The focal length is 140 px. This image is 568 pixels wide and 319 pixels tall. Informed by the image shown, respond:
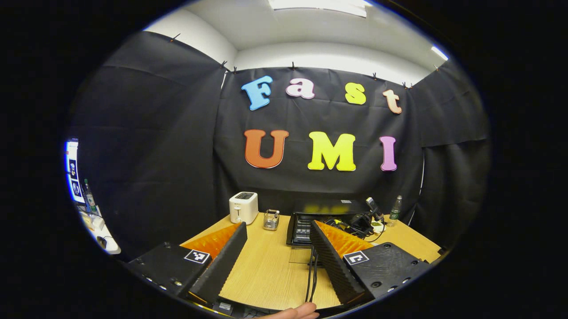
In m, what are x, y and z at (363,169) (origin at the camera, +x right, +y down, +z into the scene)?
(0.542, 0.053, 0.832)

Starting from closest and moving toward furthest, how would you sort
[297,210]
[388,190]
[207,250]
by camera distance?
[207,250], [297,210], [388,190]

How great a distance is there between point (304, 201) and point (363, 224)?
29.1 centimetres

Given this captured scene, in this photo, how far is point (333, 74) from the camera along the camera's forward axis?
90.4 centimetres

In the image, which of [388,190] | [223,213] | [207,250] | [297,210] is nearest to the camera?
[207,250]

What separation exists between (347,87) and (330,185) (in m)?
0.873

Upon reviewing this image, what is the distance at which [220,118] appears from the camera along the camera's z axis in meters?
0.940

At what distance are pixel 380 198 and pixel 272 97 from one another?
3.830 feet

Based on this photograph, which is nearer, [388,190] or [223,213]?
[388,190]

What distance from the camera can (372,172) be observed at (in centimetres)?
82.0

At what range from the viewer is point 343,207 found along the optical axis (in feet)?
1.735

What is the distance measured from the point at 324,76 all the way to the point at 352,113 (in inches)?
16.49

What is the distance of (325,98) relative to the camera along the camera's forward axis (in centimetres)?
91.1

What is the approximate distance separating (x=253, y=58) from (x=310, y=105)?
94.5 centimetres

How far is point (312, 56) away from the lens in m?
0.985

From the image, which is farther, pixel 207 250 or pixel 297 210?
pixel 297 210

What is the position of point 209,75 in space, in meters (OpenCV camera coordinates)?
(-0.547, -0.743, 0.775)

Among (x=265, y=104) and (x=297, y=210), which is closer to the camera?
(x=297, y=210)

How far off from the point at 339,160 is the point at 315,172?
182 mm

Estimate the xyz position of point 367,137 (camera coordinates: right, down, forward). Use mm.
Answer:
(596, -197, 846)

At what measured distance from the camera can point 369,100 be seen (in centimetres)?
85.8

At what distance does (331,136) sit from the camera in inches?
35.05

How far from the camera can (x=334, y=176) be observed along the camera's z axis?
857 millimetres
